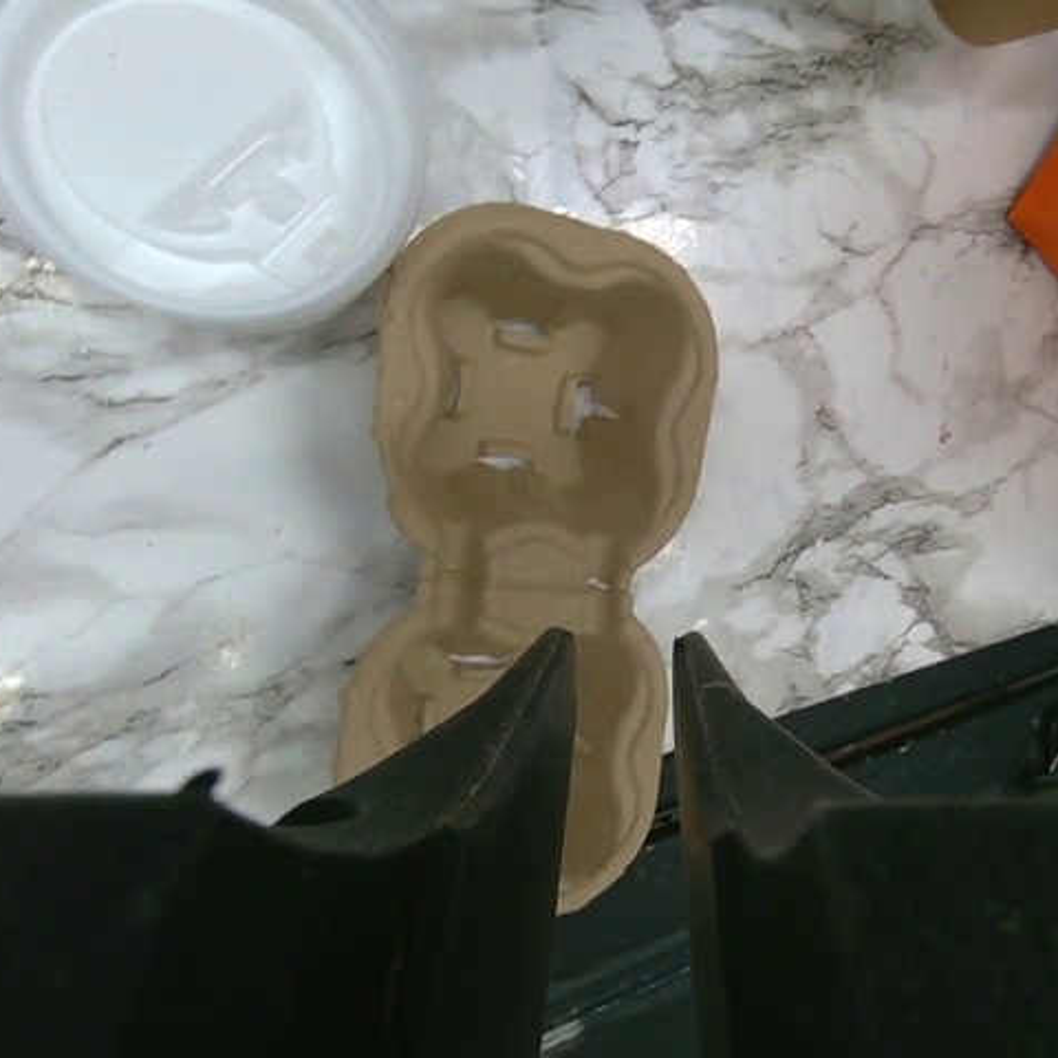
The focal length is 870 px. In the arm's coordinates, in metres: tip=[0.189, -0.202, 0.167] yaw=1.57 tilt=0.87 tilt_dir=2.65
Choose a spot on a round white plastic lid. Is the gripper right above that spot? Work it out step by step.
Round white plastic lid: at (210, 159)
Going straight down, the gripper lands at: (442, 556)
Offset right in the image ≈ -0.055 m
Offset up in the image ≈ 0.100 m
Image right, in the arm's axes = (cos(yaw), sin(yaw)) = (cos(1.57), sin(1.57)) = (0.001, 1.000)
Image up, in the arm's axes = (-sin(yaw), cos(yaw)) = (-1.000, 0.001)
Move = offset right * image right + offset up * image up = -0.055 * (0.001, 1.000) + 0.100 * (-1.000, 0.001) = (-0.100, -0.055) m
New position = tip + move = (0.189, -0.202) + (-0.100, -0.055) = (0.089, -0.257) m
Length of the move = sqrt((-0.100)^2 + (-0.055)^2) = 0.114 m
Lined up (within 0.02 m)? 0.114 >= 0.02, so no
